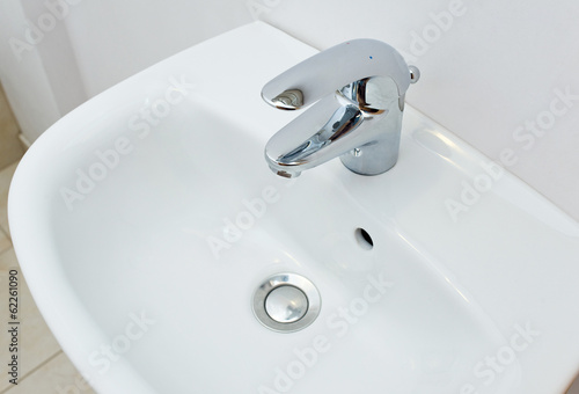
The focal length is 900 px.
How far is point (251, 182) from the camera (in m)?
0.882
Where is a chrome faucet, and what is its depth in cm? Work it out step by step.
Position in the image: (341, 109)
Edge pixels: (268, 161), (405, 63)
Size in the image = sqrt((405 - 268)^2 + (161 - 63)^2) = 168 px
Actual size: about 13.9 cm
Depth = focal length * actual size / size in the image = 900 * 13.9 / 168 = 74.5 cm
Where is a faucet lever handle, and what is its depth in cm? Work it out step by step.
Position in the image: (336, 73)
Edge pixels: (262, 93), (401, 56)
Size in the image = sqrt((401 - 262)^2 + (93 - 56)^2) = 144 px
Actual size: about 10.9 cm
Depth = focal length * actual size / size in the image = 900 * 10.9 / 144 = 68.1 cm
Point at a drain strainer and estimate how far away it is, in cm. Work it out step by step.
Position in the image: (286, 303)
Edge pixels: (253, 304), (321, 301)
Size in the image = sqrt((321 - 253)^2 + (304 - 301)^2) = 68 px
Actual size: about 6.5 cm
Depth = focal length * actual size / size in the image = 900 * 6.5 / 68 = 86.0 cm
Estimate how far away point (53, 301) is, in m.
0.712
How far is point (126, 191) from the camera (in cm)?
86.4
